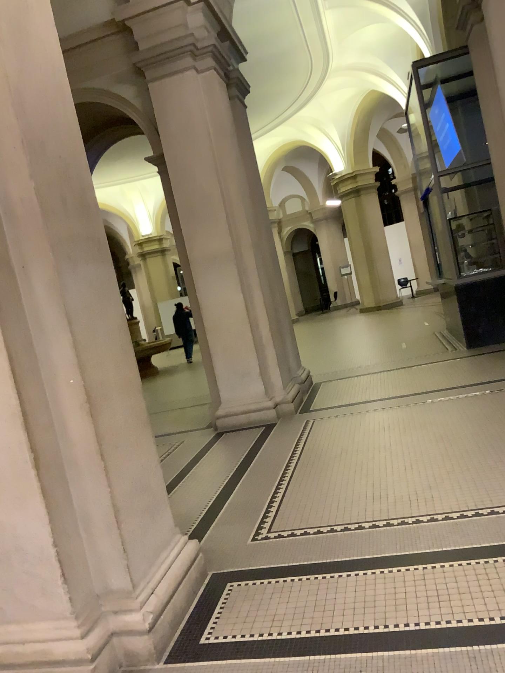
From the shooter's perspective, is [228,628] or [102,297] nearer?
[228,628]

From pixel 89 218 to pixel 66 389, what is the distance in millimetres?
841

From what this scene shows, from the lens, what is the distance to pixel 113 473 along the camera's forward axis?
2475 millimetres

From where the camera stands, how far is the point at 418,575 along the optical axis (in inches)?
99.4

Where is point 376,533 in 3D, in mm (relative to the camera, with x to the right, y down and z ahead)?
(671, 1100, 3014)

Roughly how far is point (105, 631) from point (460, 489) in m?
2.13

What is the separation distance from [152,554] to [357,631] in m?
0.94

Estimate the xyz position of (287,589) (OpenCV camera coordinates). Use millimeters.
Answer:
(168, 1232, 2658)

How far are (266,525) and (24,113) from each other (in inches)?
102

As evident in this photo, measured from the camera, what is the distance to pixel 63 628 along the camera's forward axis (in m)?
2.30

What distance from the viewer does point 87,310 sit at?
2.53m

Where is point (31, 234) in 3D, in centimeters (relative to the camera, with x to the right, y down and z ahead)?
(-91, -40, 233)

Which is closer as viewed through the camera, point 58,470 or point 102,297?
point 58,470

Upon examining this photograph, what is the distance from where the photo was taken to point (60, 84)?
2666 mm

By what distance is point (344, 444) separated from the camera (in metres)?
4.73

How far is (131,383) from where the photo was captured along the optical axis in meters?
2.79

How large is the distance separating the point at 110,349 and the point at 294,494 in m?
1.86

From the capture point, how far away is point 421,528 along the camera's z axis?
2.96 metres

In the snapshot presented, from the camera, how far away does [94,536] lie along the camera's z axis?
2.42 metres

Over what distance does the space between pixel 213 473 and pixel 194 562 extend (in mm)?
1785
